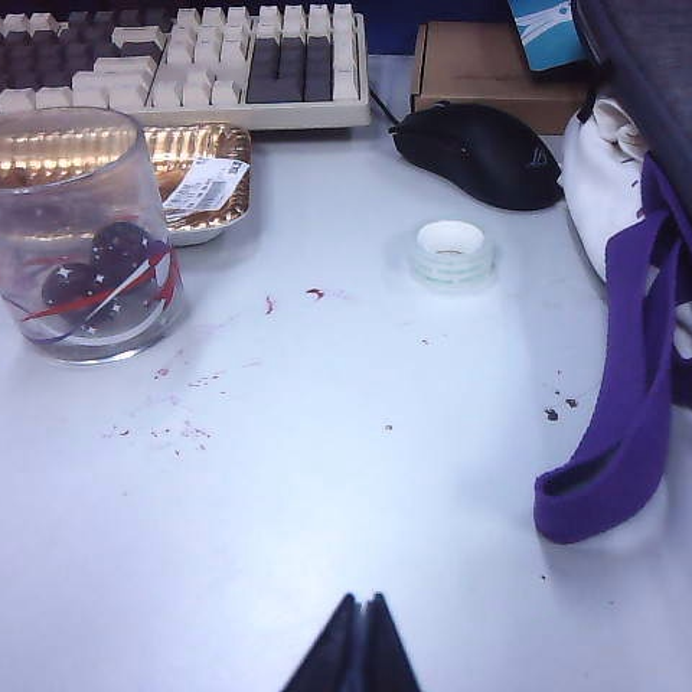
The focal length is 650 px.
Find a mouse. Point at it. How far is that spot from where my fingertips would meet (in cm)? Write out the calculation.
Where the fingertips would meet: at (362, 599), depth ≈ 9.6 cm
Mouse: at (480, 152), depth ≈ 40.8 cm
Ahead = object depth - fingertip depth = 40.8 - 9.6 = 31.2 cm
Right of the fingertips ≈ 4.5 cm
Down from the fingertips ≈ -15.7 cm
Straight-line distance = √(ahead² + right² + down²) = √(31.2² + 4.5² + (-15.7)²) = 35.2 cm
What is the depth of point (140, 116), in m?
0.436
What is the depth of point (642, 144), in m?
0.337
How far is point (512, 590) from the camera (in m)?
0.219
